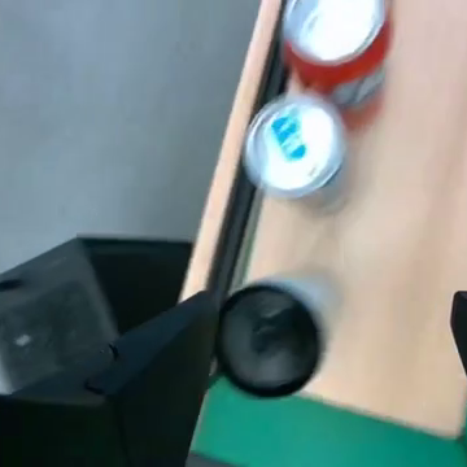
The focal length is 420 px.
**Would the blue-topped can seen at (292, 144) go between two walls 0.02 m apart? Reply YES or NO.**
NO.

**dist the blue-topped can seen at (292, 144) to the red can seen at (334, 47), in metres? Just the number.**
0.065

**So how far away from us is the black-topped can seen at (265, 340) in this picture, in metres? Just the number.**
0.182

